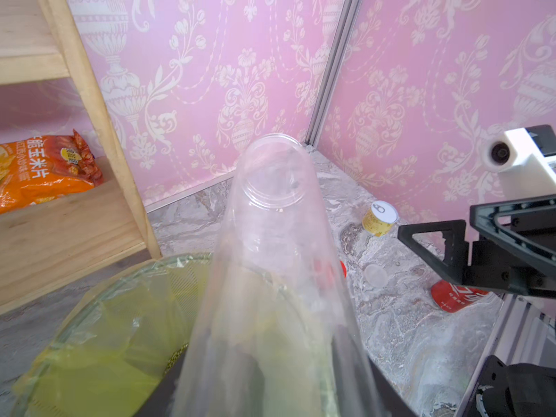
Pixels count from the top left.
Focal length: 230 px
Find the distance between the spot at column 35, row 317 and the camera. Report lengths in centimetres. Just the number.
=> 42.2
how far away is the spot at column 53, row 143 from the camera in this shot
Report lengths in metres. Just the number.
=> 0.334
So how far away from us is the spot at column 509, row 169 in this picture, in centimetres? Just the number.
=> 22.8
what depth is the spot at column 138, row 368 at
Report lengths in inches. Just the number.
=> 10.6
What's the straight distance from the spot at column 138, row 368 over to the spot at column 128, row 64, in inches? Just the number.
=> 17.8
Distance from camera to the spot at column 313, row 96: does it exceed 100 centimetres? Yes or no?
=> No.
